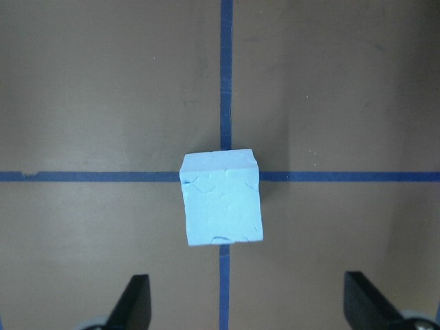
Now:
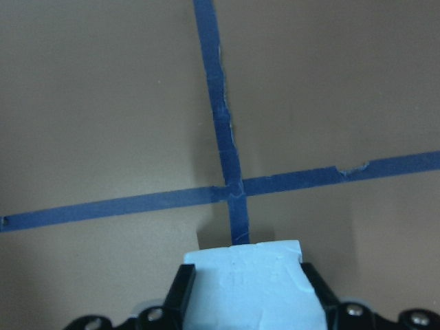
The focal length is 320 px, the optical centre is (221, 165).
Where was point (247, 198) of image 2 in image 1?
out of view
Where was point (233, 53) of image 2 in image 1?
out of view
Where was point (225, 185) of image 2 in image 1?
out of view
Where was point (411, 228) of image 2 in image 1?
[65, 211]
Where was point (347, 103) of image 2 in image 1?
[24, 138]
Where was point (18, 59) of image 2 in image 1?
out of view
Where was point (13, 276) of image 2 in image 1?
out of view
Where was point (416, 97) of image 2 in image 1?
[61, 141]
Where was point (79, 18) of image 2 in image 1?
out of view
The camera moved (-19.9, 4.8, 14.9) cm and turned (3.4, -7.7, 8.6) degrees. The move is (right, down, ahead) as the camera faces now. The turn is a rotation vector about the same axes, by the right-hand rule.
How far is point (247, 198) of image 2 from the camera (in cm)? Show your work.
Match in image 1: out of view, so can't triangulate
Depth: about 17.4 cm
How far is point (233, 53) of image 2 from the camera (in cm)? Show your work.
Match in image 1: out of view, so can't triangulate
Depth: about 15.7 cm
